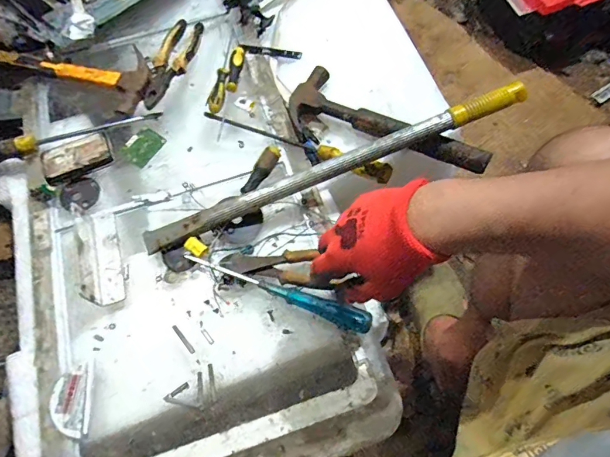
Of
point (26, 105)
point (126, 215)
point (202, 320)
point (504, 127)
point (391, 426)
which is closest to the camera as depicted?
point (391, 426)

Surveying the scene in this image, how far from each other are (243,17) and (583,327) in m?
0.680

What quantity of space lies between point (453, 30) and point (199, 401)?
3.589 feet

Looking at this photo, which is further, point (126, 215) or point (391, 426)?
point (126, 215)

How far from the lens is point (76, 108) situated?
68.5 centimetres

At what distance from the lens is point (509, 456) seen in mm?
391

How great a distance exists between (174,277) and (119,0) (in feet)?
1.729

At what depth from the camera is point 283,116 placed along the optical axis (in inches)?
25.84

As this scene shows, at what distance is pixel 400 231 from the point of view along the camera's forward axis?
0.325 m

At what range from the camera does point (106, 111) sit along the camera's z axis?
26.42 inches

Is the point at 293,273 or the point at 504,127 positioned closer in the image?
the point at 293,273

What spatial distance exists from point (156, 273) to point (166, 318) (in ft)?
0.204

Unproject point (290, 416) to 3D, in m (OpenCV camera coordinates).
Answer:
(-0.017, 0.213, 0.476)

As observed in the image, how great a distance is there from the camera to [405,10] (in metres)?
1.171

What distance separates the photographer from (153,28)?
2.445 ft

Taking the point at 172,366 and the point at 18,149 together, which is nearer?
the point at 172,366

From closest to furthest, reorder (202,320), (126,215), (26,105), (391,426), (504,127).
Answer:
(391,426) → (202,320) → (126,215) → (26,105) → (504,127)

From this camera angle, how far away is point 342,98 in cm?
68.2

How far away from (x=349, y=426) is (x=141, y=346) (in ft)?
0.875

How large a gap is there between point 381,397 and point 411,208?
26.2cm

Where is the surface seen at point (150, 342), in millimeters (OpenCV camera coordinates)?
(-190, 140, 519)

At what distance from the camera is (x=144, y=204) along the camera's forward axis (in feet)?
1.966

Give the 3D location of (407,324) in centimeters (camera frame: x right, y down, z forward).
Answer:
(19.4, 18.1, 79.4)
